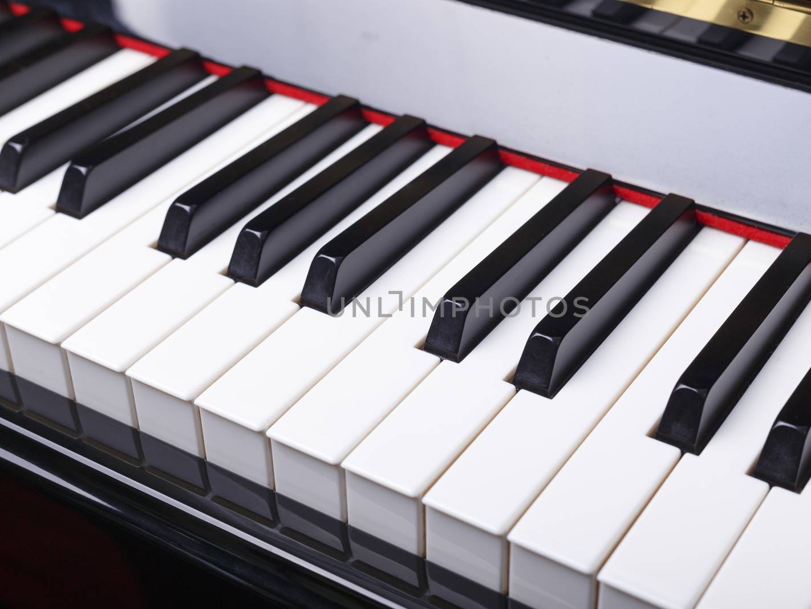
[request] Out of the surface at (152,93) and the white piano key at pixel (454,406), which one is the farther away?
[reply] the surface at (152,93)
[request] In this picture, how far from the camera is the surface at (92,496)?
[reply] around 45.2 cm
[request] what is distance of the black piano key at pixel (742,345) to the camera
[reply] around 42.7 cm
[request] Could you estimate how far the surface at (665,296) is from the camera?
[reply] around 46.1 cm
